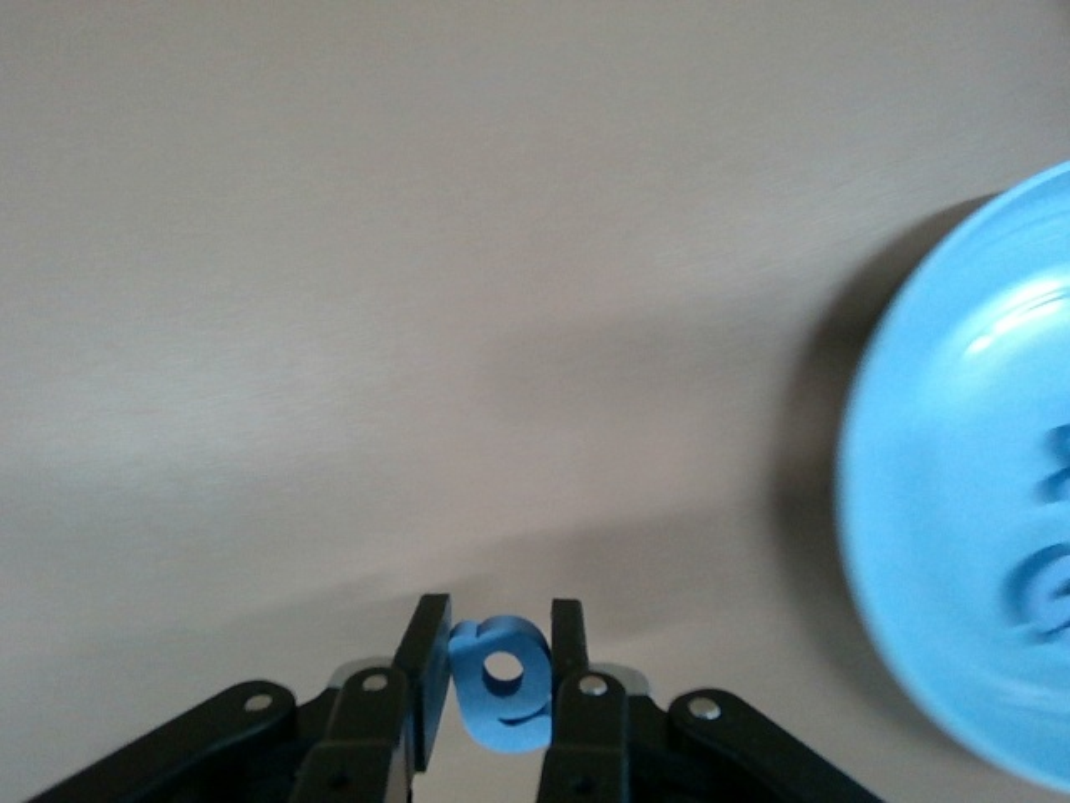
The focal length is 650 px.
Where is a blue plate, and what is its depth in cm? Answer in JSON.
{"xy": [953, 469], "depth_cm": 20.9}
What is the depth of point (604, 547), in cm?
21.6
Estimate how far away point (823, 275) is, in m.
0.21
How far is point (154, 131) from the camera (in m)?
0.21
